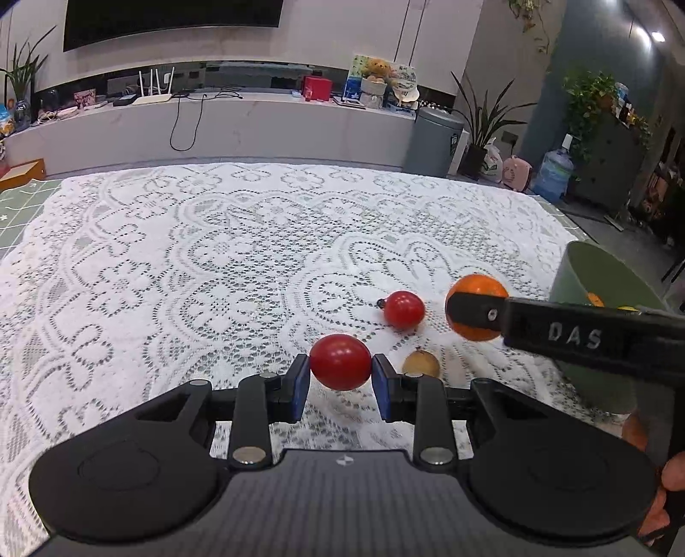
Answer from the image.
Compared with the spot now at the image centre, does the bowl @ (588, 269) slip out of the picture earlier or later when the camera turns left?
Earlier.
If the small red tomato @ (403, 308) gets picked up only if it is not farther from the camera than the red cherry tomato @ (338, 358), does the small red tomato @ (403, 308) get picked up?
No.
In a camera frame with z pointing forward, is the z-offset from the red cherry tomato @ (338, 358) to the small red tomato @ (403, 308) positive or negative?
Positive.
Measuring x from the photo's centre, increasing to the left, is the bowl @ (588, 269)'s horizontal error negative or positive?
Negative.
